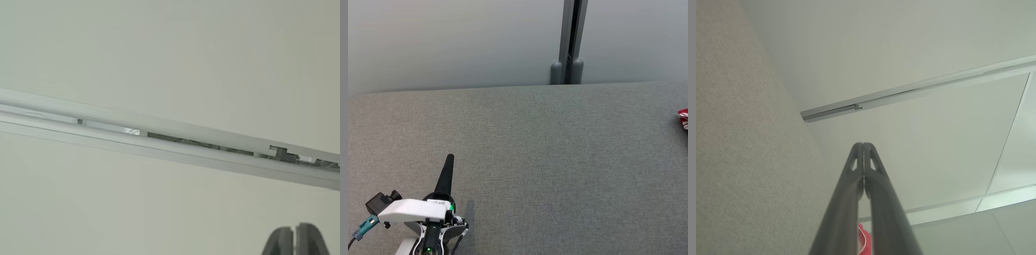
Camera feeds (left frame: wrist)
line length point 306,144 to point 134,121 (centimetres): 32.6
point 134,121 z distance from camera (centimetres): 78.7
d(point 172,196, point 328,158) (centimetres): 31.7
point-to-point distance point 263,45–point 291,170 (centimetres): 24.4
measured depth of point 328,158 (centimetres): 72.7
